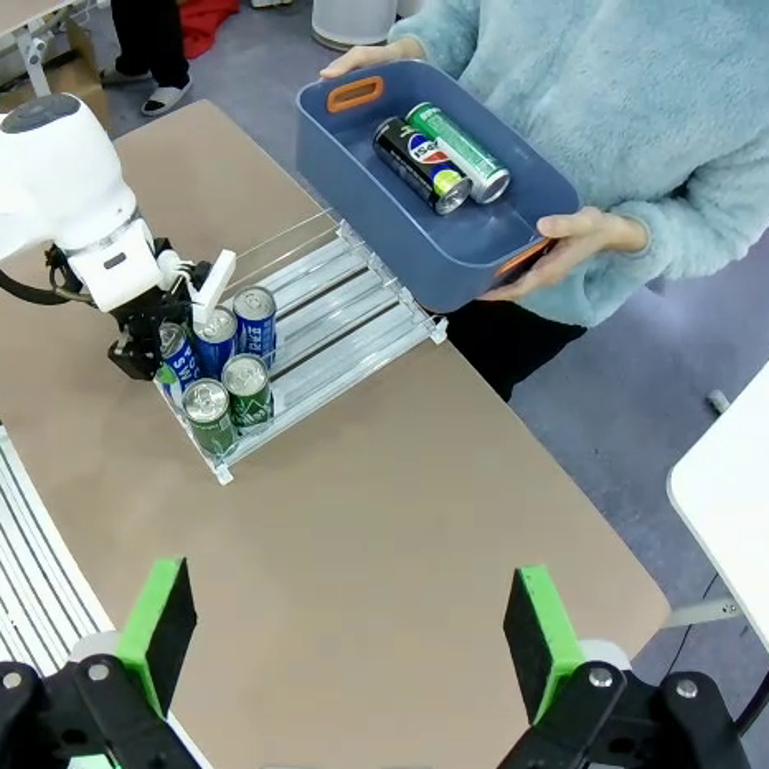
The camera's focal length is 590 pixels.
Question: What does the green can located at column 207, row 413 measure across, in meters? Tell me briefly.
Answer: Roughly 0.043 m.

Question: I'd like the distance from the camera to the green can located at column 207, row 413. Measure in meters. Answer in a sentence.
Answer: It's about 0.630 m away.

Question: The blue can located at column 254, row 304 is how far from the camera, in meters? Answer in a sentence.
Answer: Its depth is about 0.688 m.

